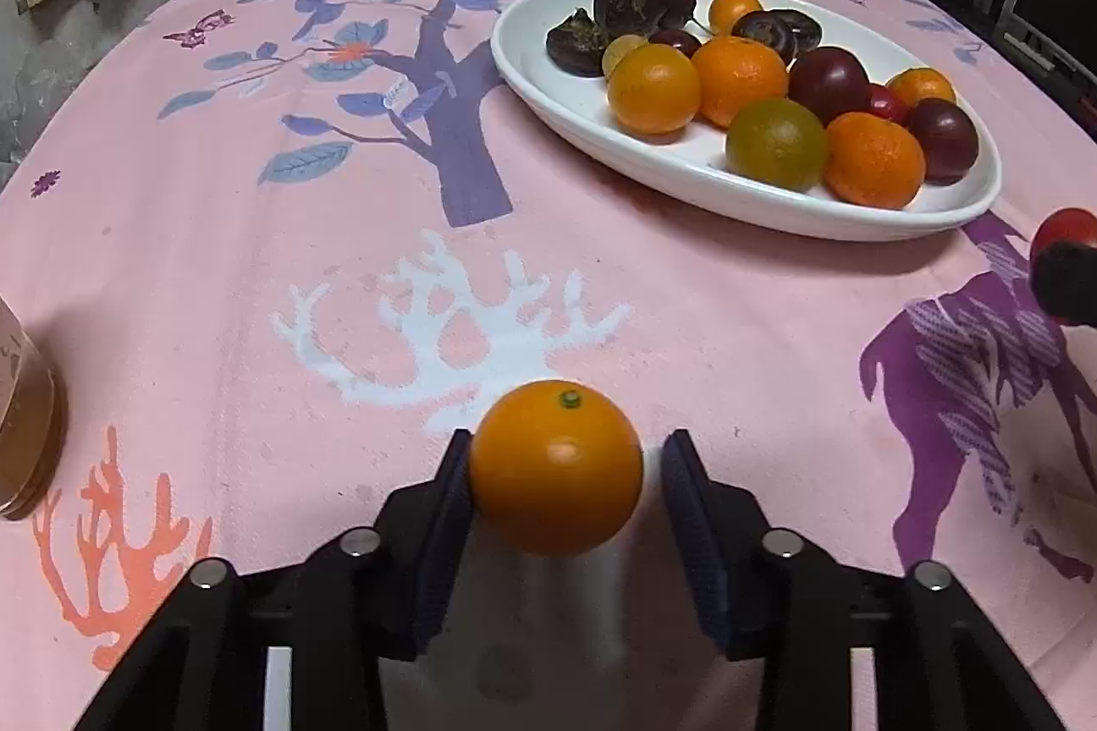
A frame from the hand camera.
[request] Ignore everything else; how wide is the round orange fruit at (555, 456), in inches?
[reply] 1.4 in
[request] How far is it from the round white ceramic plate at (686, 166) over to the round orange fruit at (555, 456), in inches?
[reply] 3.6 in
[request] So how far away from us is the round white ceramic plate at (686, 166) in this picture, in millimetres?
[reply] 144 mm
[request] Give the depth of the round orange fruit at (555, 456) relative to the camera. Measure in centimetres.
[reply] 9.5 cm
